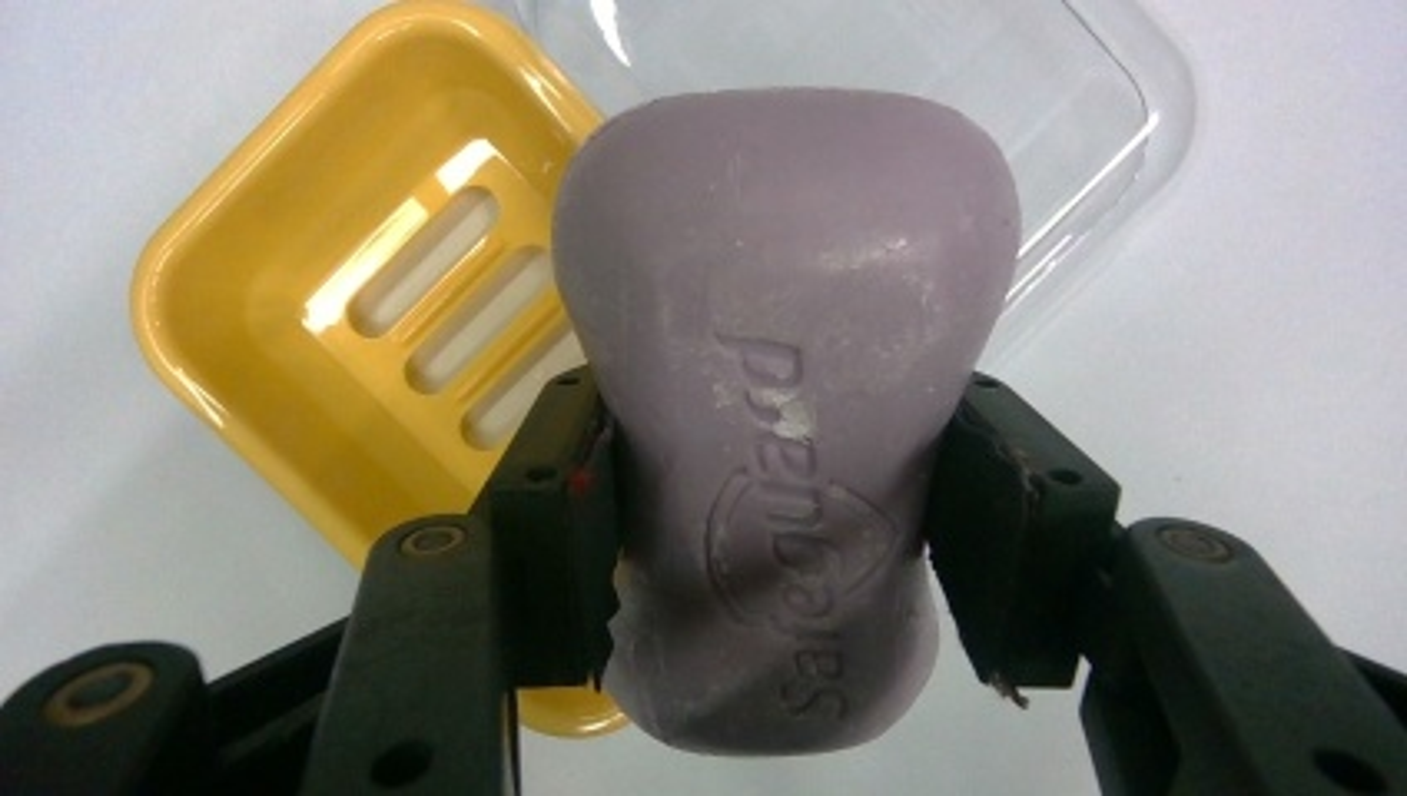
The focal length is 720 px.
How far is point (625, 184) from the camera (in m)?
0.074
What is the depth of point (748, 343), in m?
0.074
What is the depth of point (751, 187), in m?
0.072
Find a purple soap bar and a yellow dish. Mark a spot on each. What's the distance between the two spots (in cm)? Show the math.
Purple soap bar: pixel (784, 237), depth ~ 7.1 cm
Yellow dish: pixel (350, 320), depth ~ 15.8 cm
Difference across the image ~ 8.6 cm
Depth difference = 15.8 - 7.1 = 8.7 cm
Straight-line distance = sqrt(difference across the image**2 + depth difference**2) = sqrt(8.6**2 + 8.7**2) = 12.2 cm
